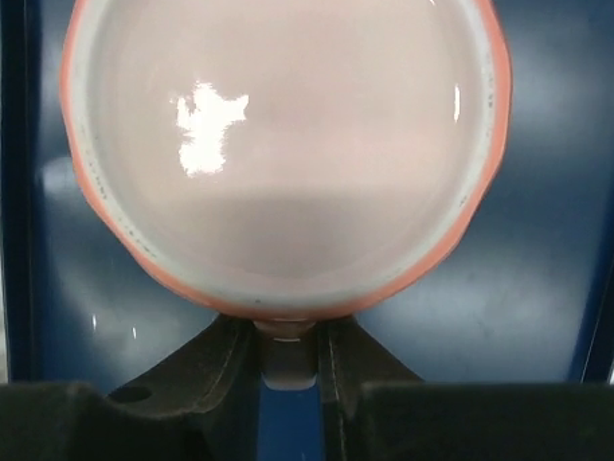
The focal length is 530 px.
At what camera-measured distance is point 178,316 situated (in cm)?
19.3

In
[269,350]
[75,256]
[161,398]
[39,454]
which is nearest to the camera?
[39,454]

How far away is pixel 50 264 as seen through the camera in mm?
186

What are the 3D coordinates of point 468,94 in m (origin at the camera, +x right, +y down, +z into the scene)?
(0.028, -0.024, 0.091)

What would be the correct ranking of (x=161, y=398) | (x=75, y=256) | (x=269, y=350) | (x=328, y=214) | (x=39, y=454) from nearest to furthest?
(x=39, y=454)
(x=161, y=398)
(x=328, y=214)
(x=269, y=350)
(x=75, y=256)

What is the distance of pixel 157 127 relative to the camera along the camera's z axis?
0.089 metres

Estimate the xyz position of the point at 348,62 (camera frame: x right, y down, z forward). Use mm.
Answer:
(7, -28, 88)

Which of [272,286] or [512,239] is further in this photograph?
[512,239]

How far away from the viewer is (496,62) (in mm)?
91

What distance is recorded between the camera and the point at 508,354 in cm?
20.2

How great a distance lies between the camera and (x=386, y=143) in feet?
0.301

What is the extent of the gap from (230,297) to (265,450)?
13.7 centimetres

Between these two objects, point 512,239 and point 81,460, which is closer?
point 81,460

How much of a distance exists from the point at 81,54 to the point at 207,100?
0.021 metres

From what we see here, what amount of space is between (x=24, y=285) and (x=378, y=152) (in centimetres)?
14.9

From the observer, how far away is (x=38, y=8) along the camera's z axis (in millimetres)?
163

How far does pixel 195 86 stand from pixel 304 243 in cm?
3.3

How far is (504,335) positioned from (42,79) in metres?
0.185

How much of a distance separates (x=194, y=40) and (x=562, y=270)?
162mm

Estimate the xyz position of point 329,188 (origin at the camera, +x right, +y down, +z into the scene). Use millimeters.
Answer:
(4, -7, 92)

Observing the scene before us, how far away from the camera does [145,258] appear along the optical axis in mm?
93

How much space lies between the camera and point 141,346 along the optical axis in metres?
0.196

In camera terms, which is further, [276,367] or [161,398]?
[276,367]
